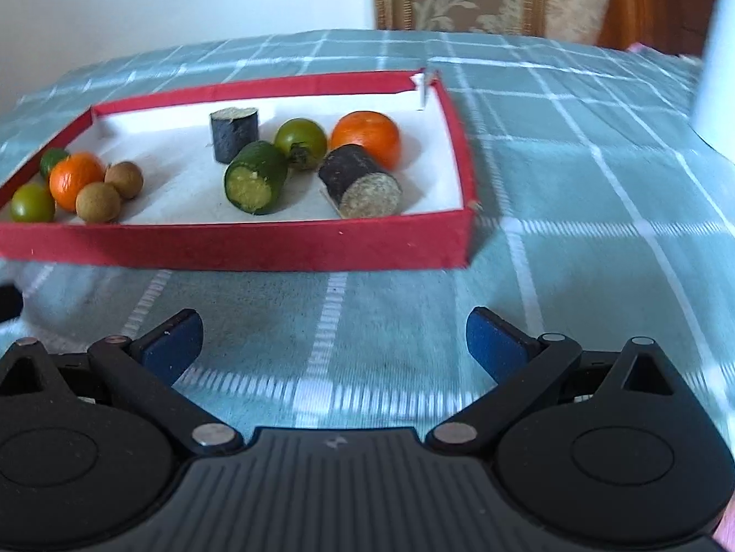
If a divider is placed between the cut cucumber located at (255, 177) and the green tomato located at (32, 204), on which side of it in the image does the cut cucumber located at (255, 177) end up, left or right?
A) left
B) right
B
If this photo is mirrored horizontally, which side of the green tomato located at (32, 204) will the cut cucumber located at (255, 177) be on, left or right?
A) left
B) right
A
